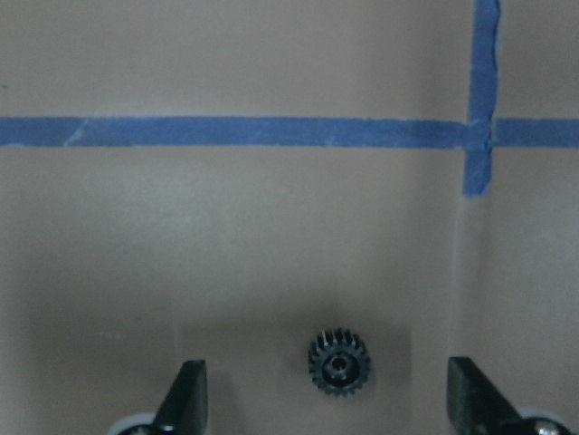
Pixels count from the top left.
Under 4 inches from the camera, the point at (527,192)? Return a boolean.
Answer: false
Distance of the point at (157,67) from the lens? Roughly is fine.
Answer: 6 inches
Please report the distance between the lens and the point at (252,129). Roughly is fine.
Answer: 6 inches
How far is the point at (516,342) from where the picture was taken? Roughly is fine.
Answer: 6 inches
